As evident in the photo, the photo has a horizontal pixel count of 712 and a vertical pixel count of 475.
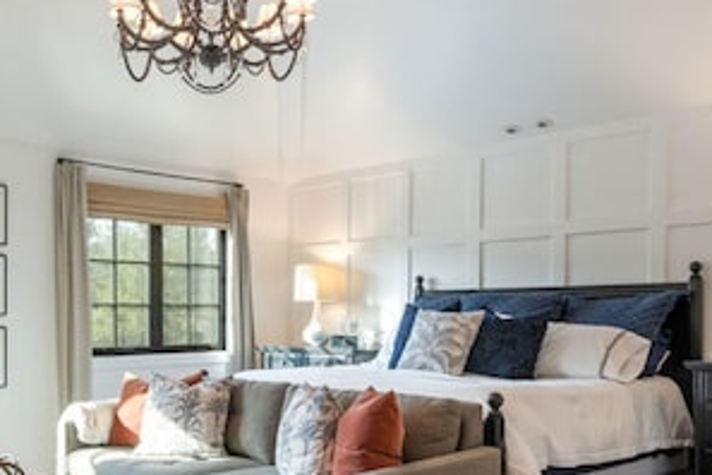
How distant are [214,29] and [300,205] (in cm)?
387

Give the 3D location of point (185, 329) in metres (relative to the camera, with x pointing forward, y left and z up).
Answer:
(6.51, 1.31, -0.71)

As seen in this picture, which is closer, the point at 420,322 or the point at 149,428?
the point at 149,428

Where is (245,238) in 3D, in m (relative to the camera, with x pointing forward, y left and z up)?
(6.79, 0.88, -0.01)

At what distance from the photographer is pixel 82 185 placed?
18.5ft

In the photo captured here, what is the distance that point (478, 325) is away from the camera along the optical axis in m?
5.17

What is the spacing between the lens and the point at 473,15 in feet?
15.7

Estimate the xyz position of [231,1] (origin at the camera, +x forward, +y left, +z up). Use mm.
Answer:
(3226, 471, 885)

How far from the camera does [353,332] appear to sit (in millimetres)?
6670

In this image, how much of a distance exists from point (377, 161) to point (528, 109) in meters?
1.40

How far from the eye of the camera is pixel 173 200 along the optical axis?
20.7 ft

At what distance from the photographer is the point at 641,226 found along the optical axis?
538 cm

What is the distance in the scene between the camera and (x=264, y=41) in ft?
10.9

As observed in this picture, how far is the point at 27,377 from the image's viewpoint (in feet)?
17.7

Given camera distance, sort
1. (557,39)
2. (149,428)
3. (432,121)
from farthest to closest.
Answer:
(432,121) > (557,39) > (149,428)

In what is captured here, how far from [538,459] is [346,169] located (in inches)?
135

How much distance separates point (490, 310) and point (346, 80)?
1.69 metres

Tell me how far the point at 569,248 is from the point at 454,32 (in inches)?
61.9

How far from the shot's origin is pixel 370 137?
6244 mm

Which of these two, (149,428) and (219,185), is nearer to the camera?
(149,428)

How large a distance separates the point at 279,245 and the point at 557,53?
301 cm

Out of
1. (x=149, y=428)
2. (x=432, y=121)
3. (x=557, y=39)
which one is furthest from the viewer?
(x=432, y=121)
